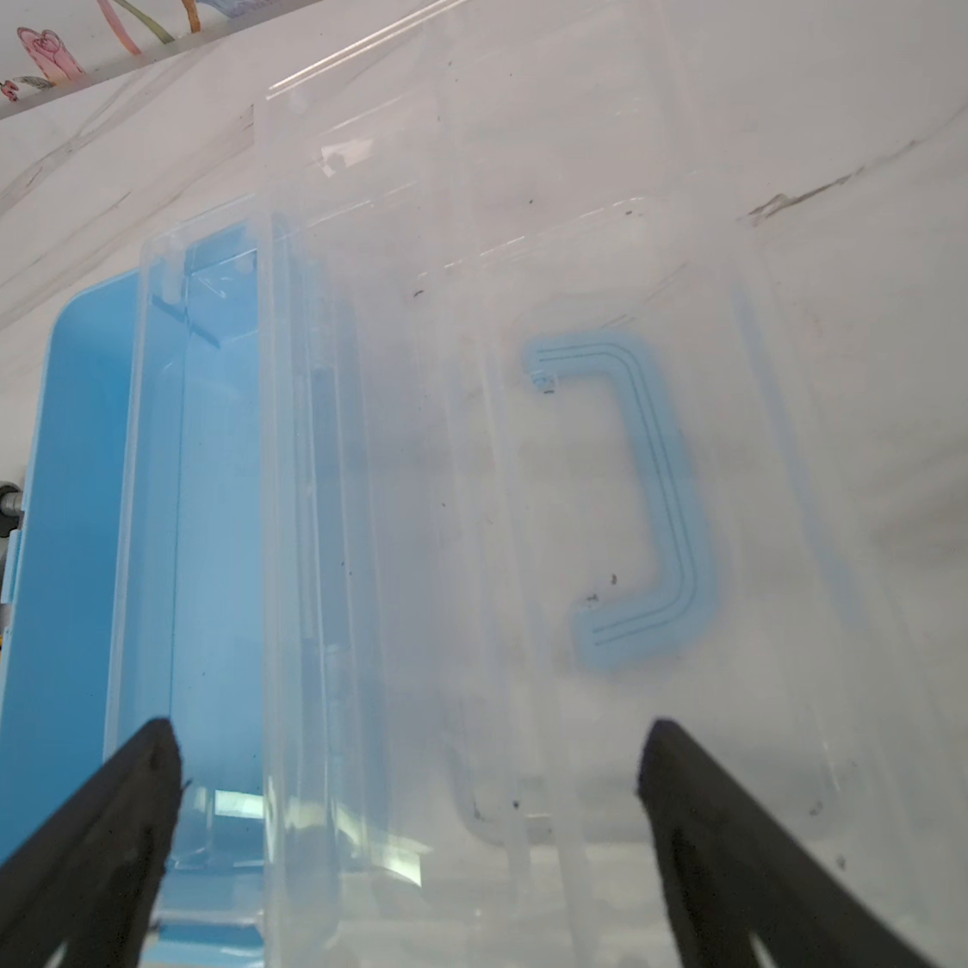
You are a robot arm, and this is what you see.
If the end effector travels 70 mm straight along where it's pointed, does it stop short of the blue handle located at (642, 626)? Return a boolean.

true

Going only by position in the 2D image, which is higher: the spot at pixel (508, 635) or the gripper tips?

the spot at pixel (508, 635)

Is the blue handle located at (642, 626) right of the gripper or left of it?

right

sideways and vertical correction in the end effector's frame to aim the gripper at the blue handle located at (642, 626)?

right by 94 mm, then down by 76 mm

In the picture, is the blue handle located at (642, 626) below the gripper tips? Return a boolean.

false

